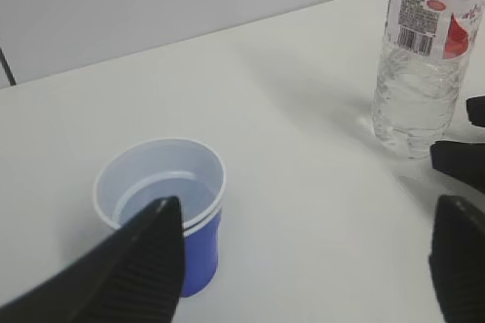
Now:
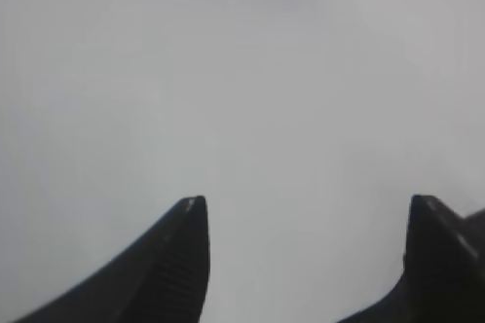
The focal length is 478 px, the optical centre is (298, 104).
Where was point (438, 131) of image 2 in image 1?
out of view
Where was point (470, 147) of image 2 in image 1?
out of view
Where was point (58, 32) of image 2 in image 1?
out of view
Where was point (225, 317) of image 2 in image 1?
out of view
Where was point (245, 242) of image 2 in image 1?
out of view
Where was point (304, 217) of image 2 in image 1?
out of view
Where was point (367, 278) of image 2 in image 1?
out of view
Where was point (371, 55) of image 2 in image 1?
out of view
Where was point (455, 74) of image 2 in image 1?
out of view
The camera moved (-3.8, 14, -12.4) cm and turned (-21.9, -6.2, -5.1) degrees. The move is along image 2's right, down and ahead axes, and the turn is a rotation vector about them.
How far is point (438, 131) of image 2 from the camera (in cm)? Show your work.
In image 1: out of view, so can't triangulate
Depth ≈ 37.6 cm
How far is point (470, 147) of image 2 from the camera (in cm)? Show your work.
In image 1: out of view, so can't triangulate
Depth ≈ 36.9 cm
